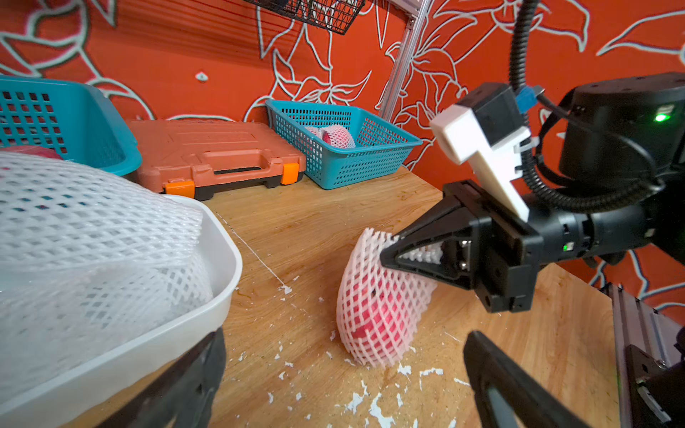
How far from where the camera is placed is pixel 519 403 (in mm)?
67

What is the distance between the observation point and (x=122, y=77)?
0.386 meters

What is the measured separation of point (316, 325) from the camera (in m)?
0.271

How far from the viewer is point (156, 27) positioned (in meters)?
0.384

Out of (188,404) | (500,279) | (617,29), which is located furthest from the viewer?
(617,29)

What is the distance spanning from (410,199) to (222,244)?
1.460 feet

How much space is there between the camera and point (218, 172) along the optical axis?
41.2 centimetres

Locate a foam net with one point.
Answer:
[378,311]

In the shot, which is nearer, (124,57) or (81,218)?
(81,218)

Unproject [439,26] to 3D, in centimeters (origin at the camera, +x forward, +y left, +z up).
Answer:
(70.2, -27.1, 49.3)

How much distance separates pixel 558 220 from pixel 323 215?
0.329 metres

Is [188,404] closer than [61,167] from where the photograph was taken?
Yes

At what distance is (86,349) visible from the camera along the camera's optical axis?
0.152 meters

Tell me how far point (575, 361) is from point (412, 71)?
770mm

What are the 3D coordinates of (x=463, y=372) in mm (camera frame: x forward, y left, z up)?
(274, -133, -178)

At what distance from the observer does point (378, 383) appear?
0.787ft

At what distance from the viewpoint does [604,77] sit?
0.491 meters

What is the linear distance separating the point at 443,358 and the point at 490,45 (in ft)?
2.307
